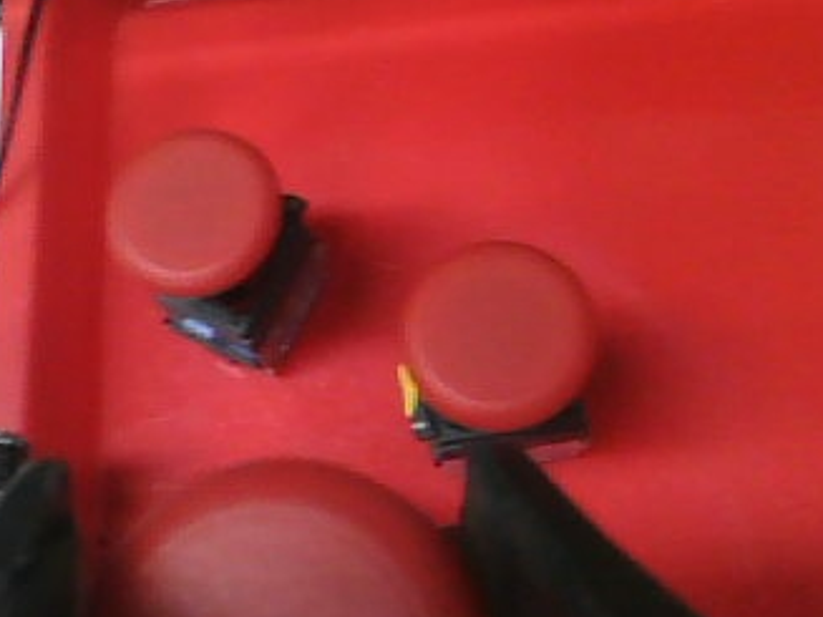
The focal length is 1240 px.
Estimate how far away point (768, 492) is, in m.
0.293
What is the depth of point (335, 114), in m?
0.351
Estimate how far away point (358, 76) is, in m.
0.354
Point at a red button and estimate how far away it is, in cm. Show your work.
Location: (502, 336)
Opposite edges: (419, 380), (583, 292)
Span in pixels = sqrt((583 - 419)^2 + (380 - 292)^2) = 186 px
Physical span: about 3.6 cm
Distance = focal length * physical span / span in pixels = 1240 * 3.6 / 186 = 24.0 cm
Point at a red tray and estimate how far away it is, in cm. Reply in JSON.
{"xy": [786, 139], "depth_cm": 32.5}
